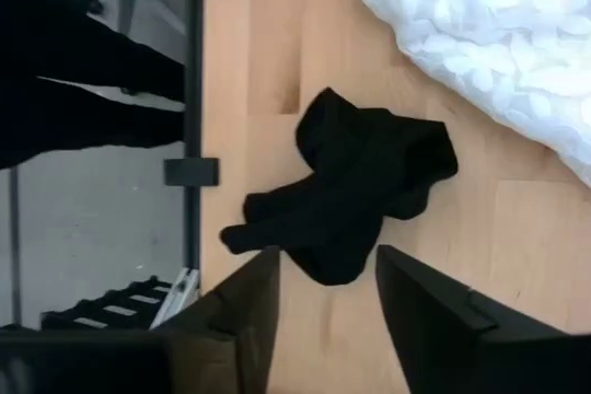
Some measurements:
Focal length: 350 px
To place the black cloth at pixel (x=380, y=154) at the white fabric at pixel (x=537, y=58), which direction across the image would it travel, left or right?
right
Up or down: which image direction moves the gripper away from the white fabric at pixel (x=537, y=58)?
down
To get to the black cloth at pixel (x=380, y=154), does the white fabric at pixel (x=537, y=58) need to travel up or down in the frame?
down
